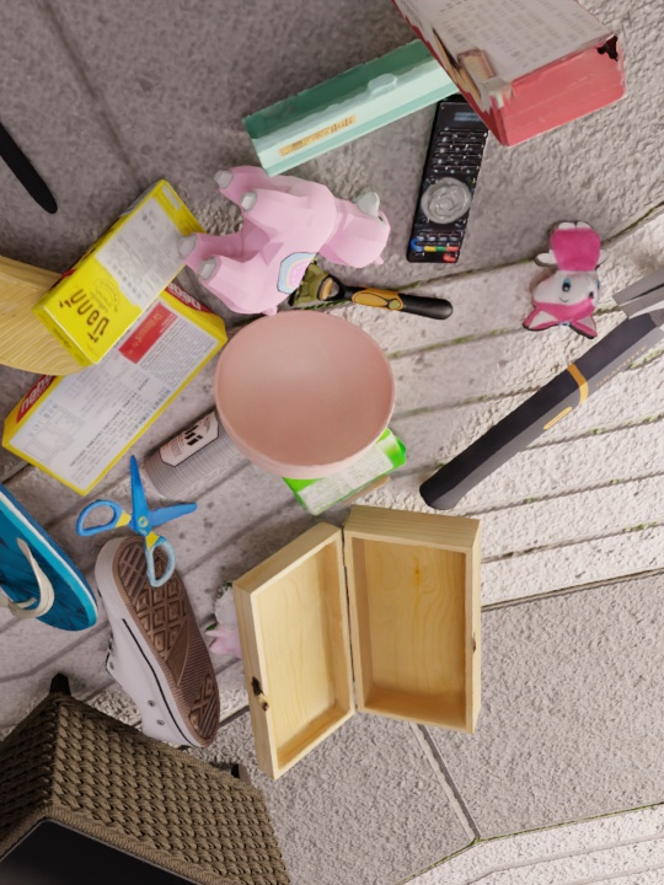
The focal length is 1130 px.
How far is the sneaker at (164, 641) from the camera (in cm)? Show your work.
Edges: (115, 537), (192, 747)
Physical size parallel to the image plane ≈ 22.1 cm
Size in the image = √((192 − 115)² + (747 − 537)²) = 224 px
Distance = focal length × physical size / size in the image = 1130 × 22.1 / 224 = 111.5 cm
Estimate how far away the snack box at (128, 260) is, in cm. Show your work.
Edges: (188, 208), (60, 342)
Physical size parallel to the image plane ≈ 14.2 cm
Size in the image = √((188 − 60)² + (342 − 208)²) = 185 px
Distance = focal length × physical size / size in the image = 1130 × 14.2 / 185 = 86.7 cm
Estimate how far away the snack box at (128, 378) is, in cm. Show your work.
Edges: (190, 297), (36, 467)
Physical size parallel to the image plane ≈ 19.6 cm
Size in the image = √((190 − 36)² + (467 − 297)²) = 229 px
Distance = focal length × physical size / size in the image = 1130 × 19.6 / 229 = 96.7 cm
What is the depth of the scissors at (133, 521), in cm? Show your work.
Edges: (85, 505), (172, 574)
Physical size parallel to the image plane ≈ 10.2 cm
Size in the image = √((172 − 85)² + (574 − 505)²) = 111 px
Distance = focal length × physical size / size in the image = 1130 × 10.2 / 111 = 103.8 cm
